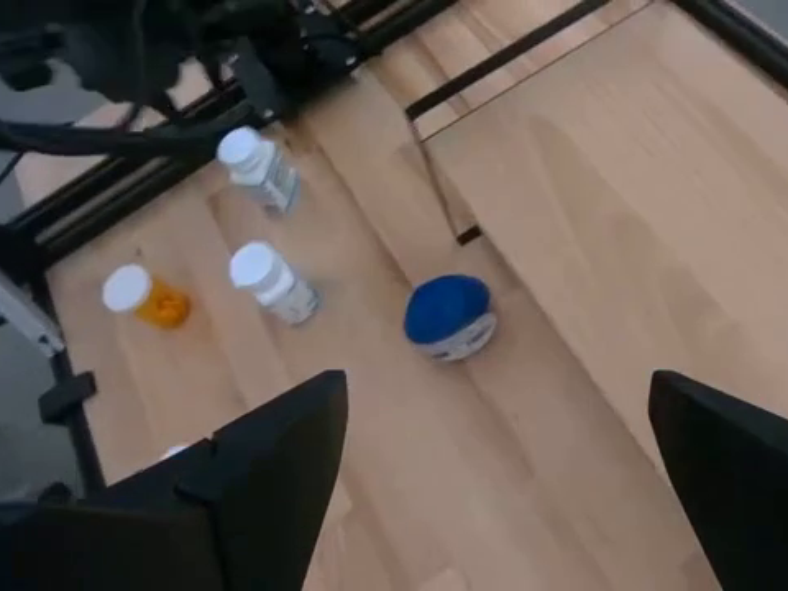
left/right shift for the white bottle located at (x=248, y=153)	left: 19.6 centimeters
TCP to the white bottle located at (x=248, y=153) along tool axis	40.0 centimeters
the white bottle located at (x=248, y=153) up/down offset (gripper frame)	up: 1.0 centimeters
